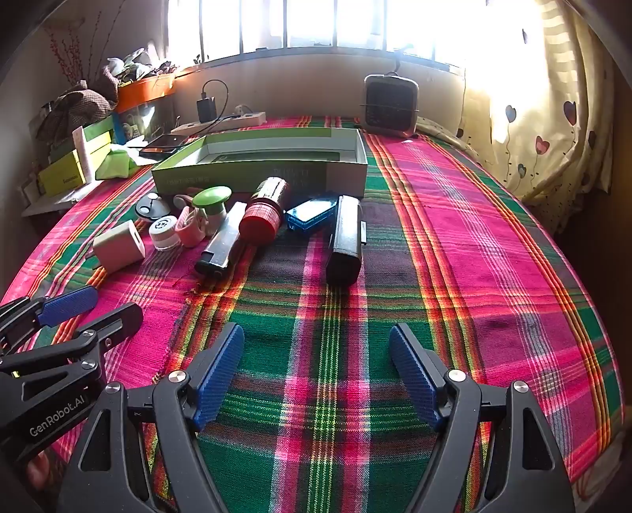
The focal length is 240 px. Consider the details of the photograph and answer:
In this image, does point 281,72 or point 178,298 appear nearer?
point 178,298

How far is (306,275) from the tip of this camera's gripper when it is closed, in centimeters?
4.0

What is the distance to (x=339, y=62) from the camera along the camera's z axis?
492 millimetres

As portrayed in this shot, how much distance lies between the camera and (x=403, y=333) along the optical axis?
101 mm

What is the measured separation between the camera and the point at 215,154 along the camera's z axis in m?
0.343

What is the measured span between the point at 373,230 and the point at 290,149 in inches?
8.61

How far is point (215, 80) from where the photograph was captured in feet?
1.795

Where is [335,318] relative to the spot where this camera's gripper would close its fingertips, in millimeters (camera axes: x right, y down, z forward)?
(11, -7, 1)

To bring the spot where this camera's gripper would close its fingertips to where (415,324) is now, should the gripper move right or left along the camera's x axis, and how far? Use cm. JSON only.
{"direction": "right", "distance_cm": 5.6}

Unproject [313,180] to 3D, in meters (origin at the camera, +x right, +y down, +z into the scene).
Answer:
(-0.001, -0.080, 0.221)

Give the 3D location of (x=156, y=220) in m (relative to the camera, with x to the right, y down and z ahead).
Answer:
(-0.136, -0.038, 0.175)

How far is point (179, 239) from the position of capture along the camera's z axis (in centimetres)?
17.9

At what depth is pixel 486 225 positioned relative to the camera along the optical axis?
201 mm

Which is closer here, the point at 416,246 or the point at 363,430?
the point at 363,430

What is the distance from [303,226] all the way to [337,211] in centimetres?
2.8

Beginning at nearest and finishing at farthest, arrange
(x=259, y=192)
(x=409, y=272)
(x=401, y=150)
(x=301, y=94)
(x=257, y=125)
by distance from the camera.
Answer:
(x=409, y=272) → (x=259, y=192) → (x=401, y=150) → (x=257, y=125) → (x=301, y=94)

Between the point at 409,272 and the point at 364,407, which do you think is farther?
the point at 409,272

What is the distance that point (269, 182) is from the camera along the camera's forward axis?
0.186 metres

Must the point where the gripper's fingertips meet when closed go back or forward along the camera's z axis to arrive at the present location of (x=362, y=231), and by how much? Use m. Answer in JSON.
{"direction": "forward", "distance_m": 0.034}

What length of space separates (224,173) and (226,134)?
15.7 centimetres

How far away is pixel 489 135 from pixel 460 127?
0.088 meters

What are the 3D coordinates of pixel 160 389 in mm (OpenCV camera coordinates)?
(-50, 41, 60)

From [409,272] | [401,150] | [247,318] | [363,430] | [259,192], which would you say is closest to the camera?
[363,430]

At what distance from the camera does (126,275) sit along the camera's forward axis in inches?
6.08

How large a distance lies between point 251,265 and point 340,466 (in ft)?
0.432

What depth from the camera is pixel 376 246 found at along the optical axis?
0.175 meters
